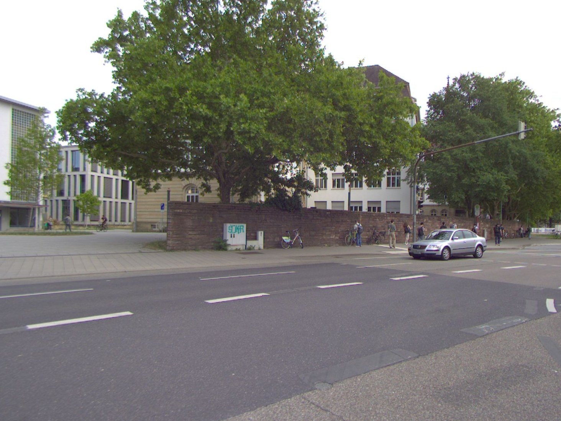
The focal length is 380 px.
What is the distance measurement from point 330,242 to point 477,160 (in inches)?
789

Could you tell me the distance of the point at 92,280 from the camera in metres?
9.39

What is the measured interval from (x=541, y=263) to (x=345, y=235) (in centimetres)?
1305

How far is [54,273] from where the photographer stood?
10717 mm

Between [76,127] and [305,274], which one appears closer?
[305,274]

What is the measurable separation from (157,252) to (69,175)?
5536 cm

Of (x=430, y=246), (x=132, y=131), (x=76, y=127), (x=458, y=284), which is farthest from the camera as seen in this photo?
(x=132, y=131)

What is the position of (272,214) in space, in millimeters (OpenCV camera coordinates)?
(-446, 231, 21784)

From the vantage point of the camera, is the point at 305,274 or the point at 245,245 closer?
the point at 305,274

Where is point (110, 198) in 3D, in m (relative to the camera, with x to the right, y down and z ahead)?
(-29.12, -1.89, 65.80)

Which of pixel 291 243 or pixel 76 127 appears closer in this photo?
pixel 76 127

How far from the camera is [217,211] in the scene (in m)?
19.7

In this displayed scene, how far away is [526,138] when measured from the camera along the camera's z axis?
121 feet

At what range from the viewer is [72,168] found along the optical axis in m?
62.1

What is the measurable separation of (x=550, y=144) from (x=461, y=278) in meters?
41.8

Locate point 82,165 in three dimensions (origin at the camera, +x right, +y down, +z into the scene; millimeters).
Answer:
(-31671, -6879, 61551)

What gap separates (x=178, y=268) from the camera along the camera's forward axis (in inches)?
469

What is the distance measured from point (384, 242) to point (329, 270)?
1459cm

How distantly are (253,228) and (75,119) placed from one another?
987 centimetres

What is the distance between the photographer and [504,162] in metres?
34.0

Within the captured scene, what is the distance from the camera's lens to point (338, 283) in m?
8.70

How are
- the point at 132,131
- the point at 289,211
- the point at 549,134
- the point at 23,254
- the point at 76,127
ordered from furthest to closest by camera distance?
the point at 549,134 > the point at 289,211 > the point at 132,131 > the point at 76,127 > the point at 23,254

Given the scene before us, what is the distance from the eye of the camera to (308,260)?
48.4ft
